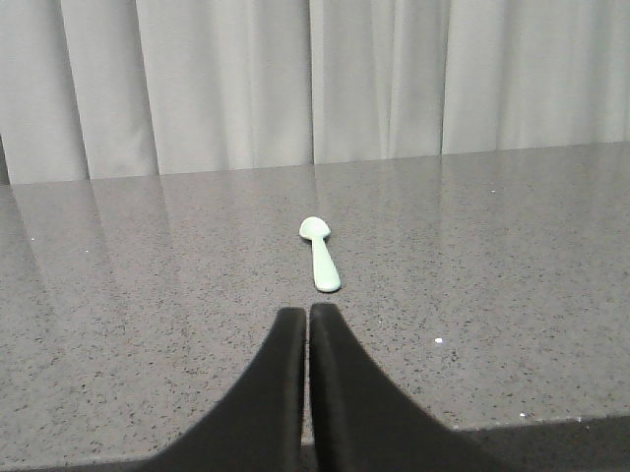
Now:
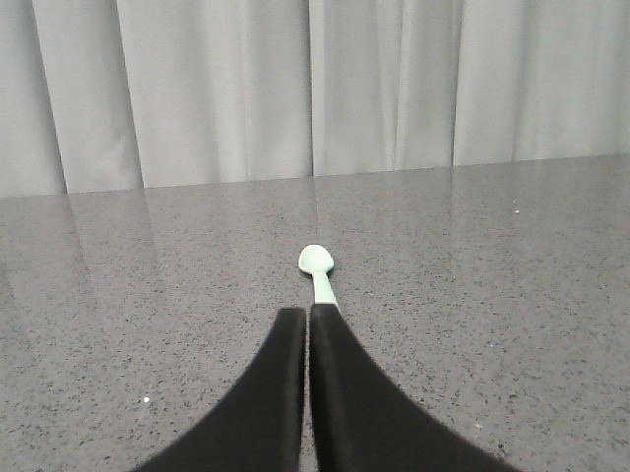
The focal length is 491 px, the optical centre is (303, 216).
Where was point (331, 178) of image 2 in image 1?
[330, 165]
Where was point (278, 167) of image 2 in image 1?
[281, 156]
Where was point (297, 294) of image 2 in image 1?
[298, 255]
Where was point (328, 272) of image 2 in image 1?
[325, 238]
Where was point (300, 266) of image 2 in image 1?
[301, 234]
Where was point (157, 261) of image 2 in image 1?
[177, 232]
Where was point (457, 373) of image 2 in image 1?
[426, 307]
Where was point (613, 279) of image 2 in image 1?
[567, 242]
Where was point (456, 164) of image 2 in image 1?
[444, 153]
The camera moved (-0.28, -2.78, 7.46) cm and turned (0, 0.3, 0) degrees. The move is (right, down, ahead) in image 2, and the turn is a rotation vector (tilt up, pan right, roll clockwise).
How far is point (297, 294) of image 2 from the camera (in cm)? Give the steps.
In image 1: (298, 255)
Lens distortion: small
Without the rotation = (298, 255) rotated by (0, -0.3, 0) degrees = (295, 255)
Parallax in y = 255 − 294 = -39 px
Pixels from centre = 255 − 216 = 39 px
Depth = (focal length × move down − pixels from centre × move ahead) ÷ parallax = (491 × (-2.78) − 39 × 7.46) ÷ (-39) = (-1364.98 − 290.94) ÷ (-39) = -1655.92 ÷ (-39) = 42.5 cm
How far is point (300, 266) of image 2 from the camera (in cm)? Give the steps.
In image 1: (301, 234)
Lens distortion: small
Without the rotation = (301, 234) rotated by (0, -0.3, 0) degrees = (298, 234)
Parallax in y = 234 − 266 = -32 px
Pixels from centre = 234 − 216 = 18 px
Depth = (focal length × move down − pixels from centre × move ahead) ÷ parallax = (491 × (-2.78) − 18 × 7.46) ÷ (-32) = (-1364.98 − 134.28) ÷ (-32) = -1499.26 ÷ (-32) = 46.9 cm
